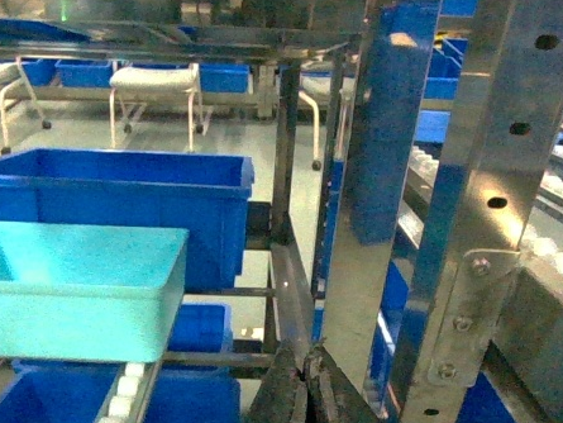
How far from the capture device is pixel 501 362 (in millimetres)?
388

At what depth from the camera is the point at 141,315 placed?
1.862 feet

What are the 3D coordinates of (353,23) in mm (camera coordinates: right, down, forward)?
(37, -96, 267)

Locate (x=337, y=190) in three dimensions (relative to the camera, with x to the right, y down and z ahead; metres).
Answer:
(0.034, -0.013, 0.316)

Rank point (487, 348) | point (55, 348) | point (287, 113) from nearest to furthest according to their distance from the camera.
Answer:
point (487, 348)
point (55, 348)
point (287, 113)

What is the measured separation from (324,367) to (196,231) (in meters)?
0.730

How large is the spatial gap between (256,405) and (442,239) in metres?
0.301

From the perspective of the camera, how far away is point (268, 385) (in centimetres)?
8.2

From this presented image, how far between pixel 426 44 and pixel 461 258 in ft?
0.499

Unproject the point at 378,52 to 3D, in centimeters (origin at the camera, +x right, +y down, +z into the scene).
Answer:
(5.0, -8.3, 27.2)

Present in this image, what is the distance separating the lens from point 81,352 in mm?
583

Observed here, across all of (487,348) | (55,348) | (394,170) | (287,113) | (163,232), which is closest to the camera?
(394,170)

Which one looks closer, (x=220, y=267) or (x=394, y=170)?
(x=394, y=170)

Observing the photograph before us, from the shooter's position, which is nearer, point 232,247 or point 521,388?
point 521,388

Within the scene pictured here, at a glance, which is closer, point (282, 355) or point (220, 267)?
point (282, 355)

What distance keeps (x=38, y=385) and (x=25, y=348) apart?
0.443m

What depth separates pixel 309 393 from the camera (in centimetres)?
8.7

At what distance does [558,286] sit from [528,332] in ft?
0.123

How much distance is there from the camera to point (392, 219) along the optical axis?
1.020ft

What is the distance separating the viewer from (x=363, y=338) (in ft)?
1.130

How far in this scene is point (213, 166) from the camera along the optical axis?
1.098 m

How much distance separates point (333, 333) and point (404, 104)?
15.6 centimetres

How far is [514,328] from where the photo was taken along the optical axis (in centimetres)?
36.1
